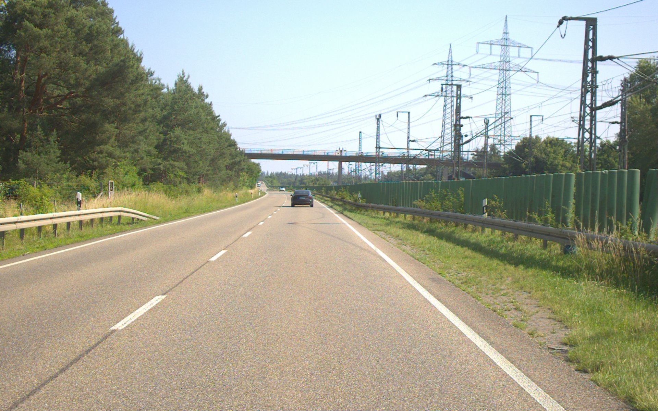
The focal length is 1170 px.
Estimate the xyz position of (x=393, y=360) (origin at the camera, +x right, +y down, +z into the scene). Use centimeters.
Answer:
(59, 140, 1040)

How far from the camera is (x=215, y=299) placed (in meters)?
15.9

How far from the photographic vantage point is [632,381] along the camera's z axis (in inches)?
355

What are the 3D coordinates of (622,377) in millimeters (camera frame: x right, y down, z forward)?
(2360, 1400, 9379)

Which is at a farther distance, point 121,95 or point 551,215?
point 121,95

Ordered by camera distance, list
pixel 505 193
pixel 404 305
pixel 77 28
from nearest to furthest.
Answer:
1. pixel 404 305
2. pixel 505 193
3. pixel 77 28

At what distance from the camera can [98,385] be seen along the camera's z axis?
8.97m

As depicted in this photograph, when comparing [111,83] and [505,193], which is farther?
[111,83]

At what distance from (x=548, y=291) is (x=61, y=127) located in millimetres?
59973

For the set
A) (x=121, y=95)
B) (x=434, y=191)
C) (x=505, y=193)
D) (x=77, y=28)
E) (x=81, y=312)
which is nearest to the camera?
(x=81, y=312)

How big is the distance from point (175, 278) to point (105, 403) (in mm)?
11151

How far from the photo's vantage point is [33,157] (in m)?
69.0

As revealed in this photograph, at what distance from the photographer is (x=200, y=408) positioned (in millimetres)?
8076

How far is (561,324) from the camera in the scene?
45.2 ft

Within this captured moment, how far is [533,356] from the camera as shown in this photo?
10735mm

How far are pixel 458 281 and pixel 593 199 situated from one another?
20.5 feet

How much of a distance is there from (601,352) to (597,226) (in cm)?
1340

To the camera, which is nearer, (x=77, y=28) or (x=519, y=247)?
(x=519, y=247)

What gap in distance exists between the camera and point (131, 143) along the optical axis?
259ft

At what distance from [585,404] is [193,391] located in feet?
9.46

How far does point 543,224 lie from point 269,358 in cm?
2040

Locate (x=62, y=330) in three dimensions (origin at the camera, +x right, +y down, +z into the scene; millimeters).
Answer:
(-2794, 1359, 12429)

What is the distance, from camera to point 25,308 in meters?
14.5
